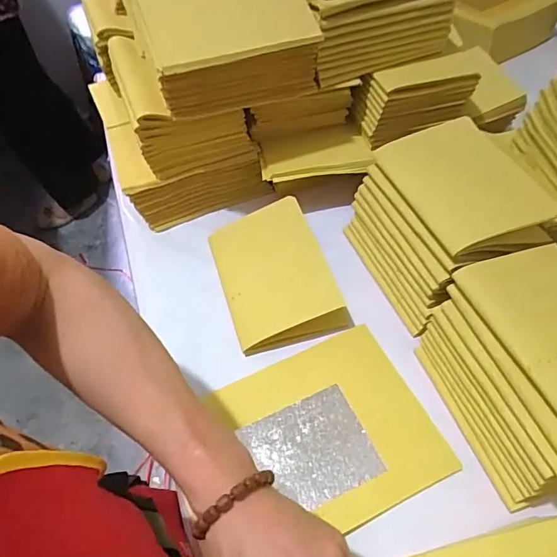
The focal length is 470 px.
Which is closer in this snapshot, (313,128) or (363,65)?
(363,65)

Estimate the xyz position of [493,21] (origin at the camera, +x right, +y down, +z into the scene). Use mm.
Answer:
(347, -416, 766)

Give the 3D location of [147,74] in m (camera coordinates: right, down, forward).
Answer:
(-0.156, -0.243, 0.564)

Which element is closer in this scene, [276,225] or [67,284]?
[67,284]

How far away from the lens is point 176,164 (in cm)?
54.7

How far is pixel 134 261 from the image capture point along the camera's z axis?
581 mm

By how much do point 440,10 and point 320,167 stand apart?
8.08 inches

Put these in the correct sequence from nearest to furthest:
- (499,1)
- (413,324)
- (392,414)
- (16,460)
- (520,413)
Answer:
(16,460) < (520,413) < (392,414) < (413,324) < (499,1)

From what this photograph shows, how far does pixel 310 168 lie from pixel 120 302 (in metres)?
0.307

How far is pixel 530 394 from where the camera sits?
349mm

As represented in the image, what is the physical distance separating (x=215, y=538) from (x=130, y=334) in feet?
0.435

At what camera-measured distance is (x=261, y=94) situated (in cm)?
50.2

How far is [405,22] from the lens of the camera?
500 millimetres

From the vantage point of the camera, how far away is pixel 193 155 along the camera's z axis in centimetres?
54.5

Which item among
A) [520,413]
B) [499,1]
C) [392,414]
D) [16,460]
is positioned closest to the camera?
[16,460]

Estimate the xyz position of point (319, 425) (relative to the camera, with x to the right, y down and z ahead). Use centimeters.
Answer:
(3.8, 13.6, 43.7)

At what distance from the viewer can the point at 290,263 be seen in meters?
0.508

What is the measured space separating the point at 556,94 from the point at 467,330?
270mm

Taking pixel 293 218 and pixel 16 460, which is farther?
pixel 293 218

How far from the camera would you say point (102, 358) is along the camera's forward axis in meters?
0.301

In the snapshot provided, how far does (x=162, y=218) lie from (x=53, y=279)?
0.293m

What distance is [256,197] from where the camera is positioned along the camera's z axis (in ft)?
2.046

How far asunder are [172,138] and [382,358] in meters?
0.323
